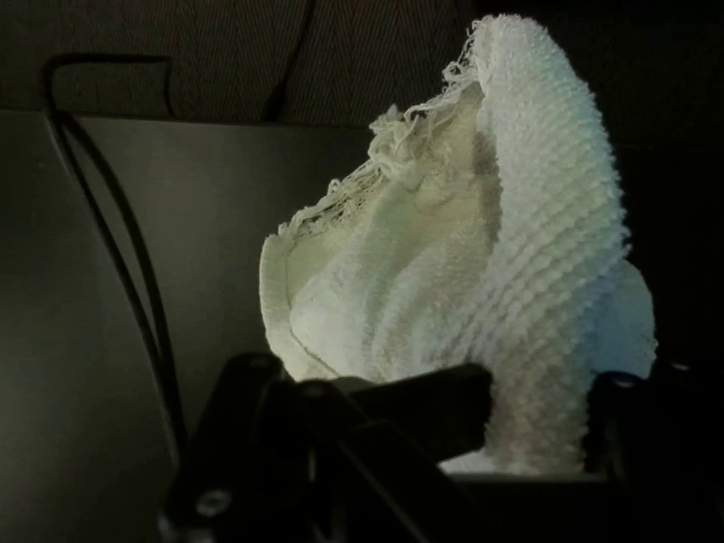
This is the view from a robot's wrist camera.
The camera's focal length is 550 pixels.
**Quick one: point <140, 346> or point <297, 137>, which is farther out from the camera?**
It would be point <140, 346>.

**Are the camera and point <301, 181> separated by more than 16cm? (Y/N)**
Y

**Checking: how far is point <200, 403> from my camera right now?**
41.0cm from the camera.

